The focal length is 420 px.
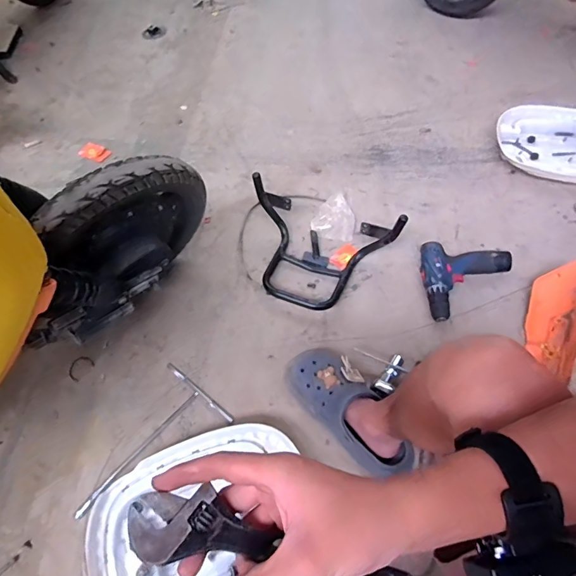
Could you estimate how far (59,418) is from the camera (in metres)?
0.788

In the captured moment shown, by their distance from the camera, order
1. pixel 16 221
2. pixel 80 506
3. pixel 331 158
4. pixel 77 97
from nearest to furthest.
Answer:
pixel 16 221 < pixel 80 506 < pixel 331 158 < pixel 77 97

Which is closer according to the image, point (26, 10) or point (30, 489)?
point (30, 489)

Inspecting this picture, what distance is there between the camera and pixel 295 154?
1174 mm

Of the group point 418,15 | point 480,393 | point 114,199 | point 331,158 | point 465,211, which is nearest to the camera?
point 480,393

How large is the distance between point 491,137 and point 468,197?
241 millimetres

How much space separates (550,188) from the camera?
1050mm

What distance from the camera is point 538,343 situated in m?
0.827

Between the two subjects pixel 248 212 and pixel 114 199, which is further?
pixel 248 212

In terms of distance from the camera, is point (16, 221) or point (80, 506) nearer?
point (16, 221)

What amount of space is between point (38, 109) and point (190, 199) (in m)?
0.848

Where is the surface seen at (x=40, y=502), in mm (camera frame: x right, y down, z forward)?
(-422, 365, 716)

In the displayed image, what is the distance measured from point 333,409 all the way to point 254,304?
305 mm

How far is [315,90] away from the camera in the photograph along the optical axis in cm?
133.3

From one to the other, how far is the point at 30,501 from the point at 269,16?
5.462 ft

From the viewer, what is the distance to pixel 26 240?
0.422m

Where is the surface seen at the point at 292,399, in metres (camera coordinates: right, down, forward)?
(0.009, 0.211, 0.794)

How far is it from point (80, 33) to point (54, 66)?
0.221 metres

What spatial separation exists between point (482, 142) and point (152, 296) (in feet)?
3.142

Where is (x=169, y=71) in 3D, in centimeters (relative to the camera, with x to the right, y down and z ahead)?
(-39.1, -71.5, 139.0)

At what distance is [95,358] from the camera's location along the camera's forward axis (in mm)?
849

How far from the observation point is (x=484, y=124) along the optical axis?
119.6 centimetres

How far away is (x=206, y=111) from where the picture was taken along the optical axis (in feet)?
4.180
